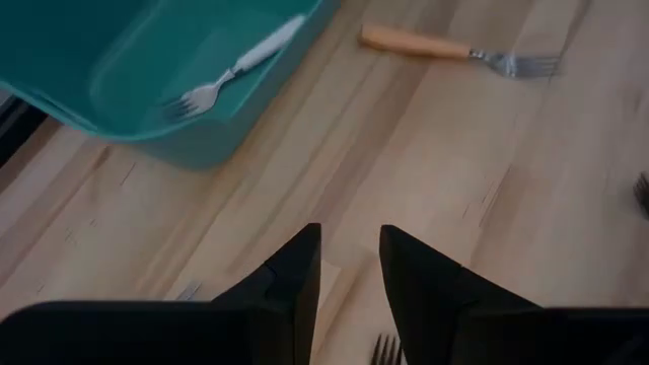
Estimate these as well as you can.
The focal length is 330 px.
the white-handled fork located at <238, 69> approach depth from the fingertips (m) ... 0.224
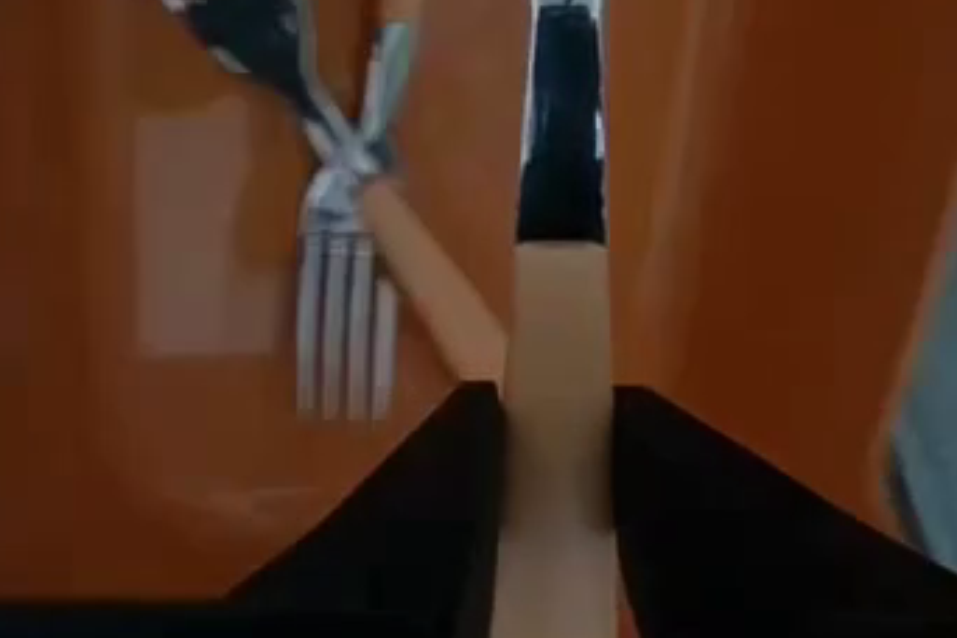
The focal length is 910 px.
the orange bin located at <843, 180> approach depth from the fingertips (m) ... 0.113
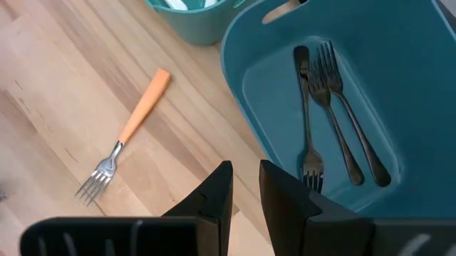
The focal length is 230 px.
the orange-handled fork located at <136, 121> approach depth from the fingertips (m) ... 0.189
